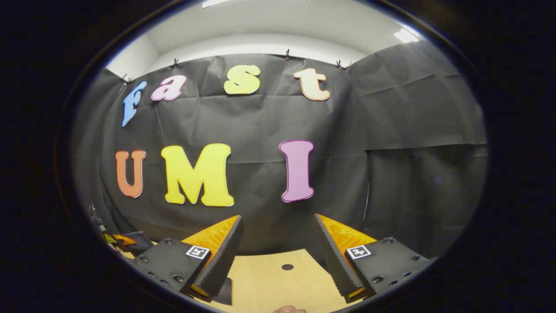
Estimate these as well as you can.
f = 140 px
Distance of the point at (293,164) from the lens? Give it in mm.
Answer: 632 millimeters
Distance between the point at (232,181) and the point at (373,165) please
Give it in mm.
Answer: 821 millimeters
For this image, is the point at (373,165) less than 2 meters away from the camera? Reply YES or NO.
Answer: YES
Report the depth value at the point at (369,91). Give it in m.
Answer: 0.671 meters
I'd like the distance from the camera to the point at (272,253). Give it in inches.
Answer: 25.9 inches
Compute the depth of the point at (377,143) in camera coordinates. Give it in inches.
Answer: 26.8 inches
